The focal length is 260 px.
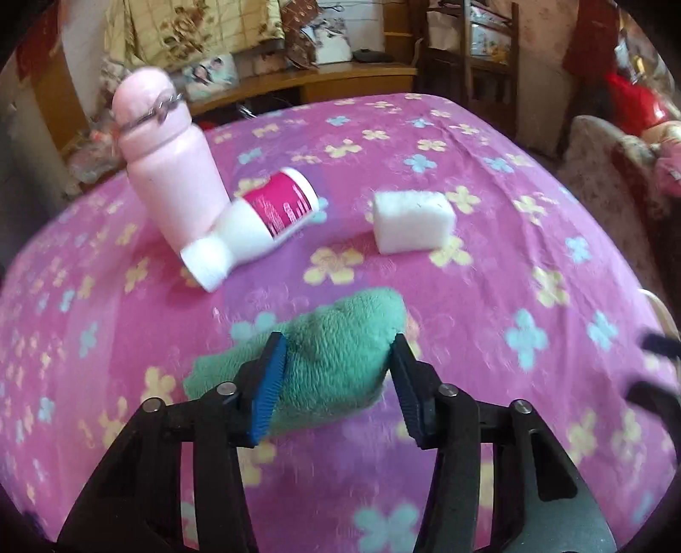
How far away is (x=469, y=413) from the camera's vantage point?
0.061m

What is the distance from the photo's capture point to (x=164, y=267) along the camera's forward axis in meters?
0.211

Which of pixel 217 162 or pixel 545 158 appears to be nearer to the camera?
pixel 217 162

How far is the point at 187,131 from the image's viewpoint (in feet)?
0.462

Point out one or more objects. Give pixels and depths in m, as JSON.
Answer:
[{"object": "white foam block", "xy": [411, 221], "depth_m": 0.174}, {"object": "pink flowered blanket", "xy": [490, 277], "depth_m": 0.171}, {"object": "crumpled green terry cloth", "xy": [328, 366], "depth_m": 0.101}, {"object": "magenta label", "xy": [281, 203], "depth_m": 0.181}, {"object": "upright pale pink flask", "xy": [170, 170], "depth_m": 0.142}]

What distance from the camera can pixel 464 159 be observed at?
0.270 m

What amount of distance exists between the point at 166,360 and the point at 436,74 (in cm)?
158.4

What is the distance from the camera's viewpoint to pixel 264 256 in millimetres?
203

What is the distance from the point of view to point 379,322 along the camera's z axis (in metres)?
0.109

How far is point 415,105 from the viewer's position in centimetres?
40.3

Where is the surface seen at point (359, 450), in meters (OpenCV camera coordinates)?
(0.012, 0.091, 0.117)

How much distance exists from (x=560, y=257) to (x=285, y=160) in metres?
0.320

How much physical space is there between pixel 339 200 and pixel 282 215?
0.073 metres

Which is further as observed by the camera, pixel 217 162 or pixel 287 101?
pixel 287 101

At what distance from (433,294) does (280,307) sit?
104 mm

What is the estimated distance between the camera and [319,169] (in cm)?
27.3

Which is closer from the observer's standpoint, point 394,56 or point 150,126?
point 150,126

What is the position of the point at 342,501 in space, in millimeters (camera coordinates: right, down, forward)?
(3, 116, 100)
